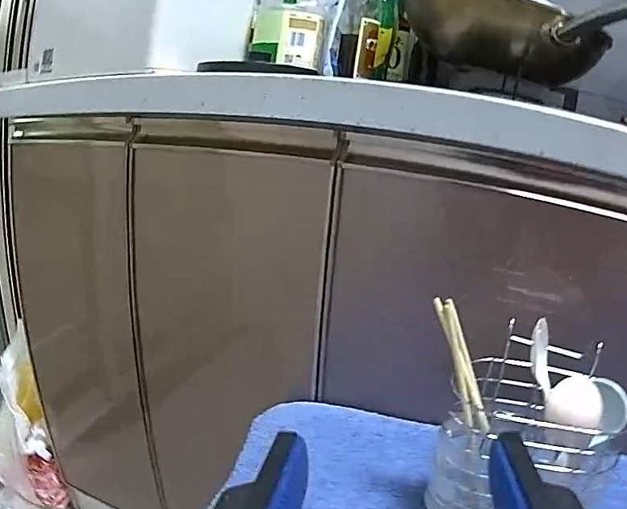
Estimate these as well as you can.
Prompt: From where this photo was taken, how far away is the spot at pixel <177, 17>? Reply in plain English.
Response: Depth: 528 millimetres.

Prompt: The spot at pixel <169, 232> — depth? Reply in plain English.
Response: Around 560 millimetres.

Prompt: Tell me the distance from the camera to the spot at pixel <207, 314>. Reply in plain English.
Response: Close to 569 millimetres.

